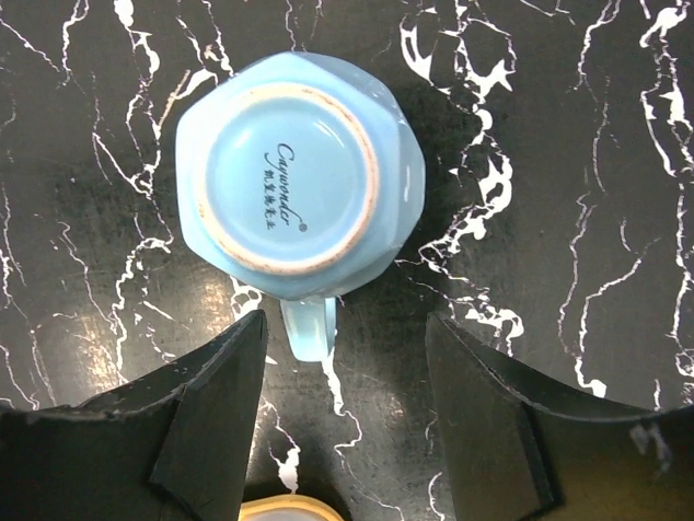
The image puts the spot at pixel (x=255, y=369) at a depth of 13.1 cm.
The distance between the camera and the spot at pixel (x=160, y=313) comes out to 23.0 cm.
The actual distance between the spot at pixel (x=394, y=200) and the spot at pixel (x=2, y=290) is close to 23.6 cm.
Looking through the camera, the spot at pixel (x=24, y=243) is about 22.6 cm away.
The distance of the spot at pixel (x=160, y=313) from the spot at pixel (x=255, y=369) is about 12.3 cm.
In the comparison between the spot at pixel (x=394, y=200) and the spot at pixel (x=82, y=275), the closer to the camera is the spot at pixel (x=394, y=200).
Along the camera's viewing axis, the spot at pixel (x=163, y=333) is 23.2 cm out.
